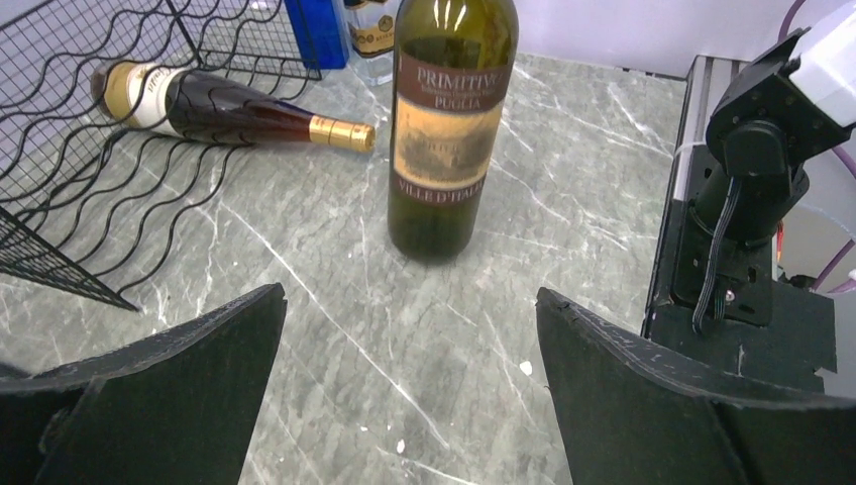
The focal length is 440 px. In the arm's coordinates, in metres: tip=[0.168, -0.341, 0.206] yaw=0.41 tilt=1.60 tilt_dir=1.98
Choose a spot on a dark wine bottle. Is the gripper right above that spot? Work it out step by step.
Dark wine bottle: at (455, 40)
Going straight down, the gripper lands at: (435, 454)
Gap right in the picture ≈ 0.020 m
Gap up in the picture ≈ 0.152 m
Picture right, in the arm's axes = (cos(yaw), sin(yaw)) = (cos(0.41), sin(0.41)) = (0.917, 0.399)
Picture up, in the arm's axes = (-sin(yaw), cos(yaw)) = (-0.399, 0.917)
Move = gap right × picture right + gap up × picture up = 0.020 × (0.917, 0.399) + 0.152 × (-0.399, 0.917) = (-0.042, 0.147) m
Goal = tip + move = (0.168, -0.341) + (-0.042, 0.147) = (0.126, -0.194) m
Distance to move = √((-0.042)² + 0.147²) = 0.153 m
Lined up (within 0.02 m)? 0.153 ≥ 0.02, so no
